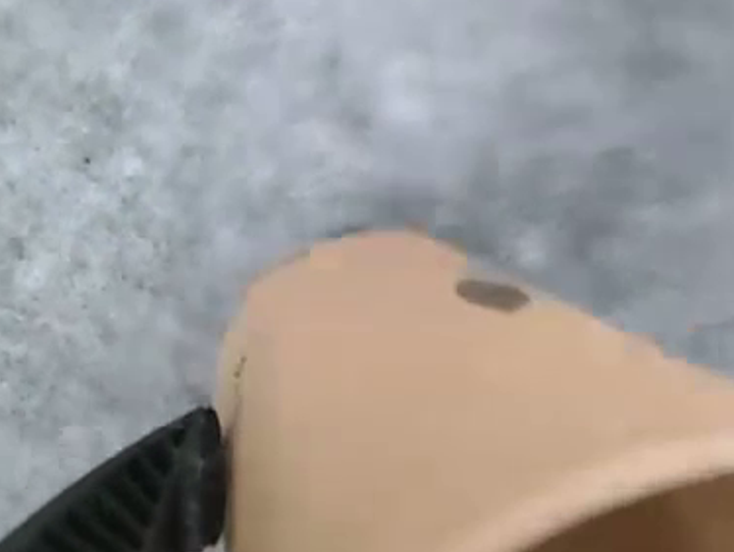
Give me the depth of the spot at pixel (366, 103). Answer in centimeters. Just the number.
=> 18.1
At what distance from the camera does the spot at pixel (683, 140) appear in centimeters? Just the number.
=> 20.5
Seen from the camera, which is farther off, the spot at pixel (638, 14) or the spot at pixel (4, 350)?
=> spot at pixel (638, 14)
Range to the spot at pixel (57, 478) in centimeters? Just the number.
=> 17.4
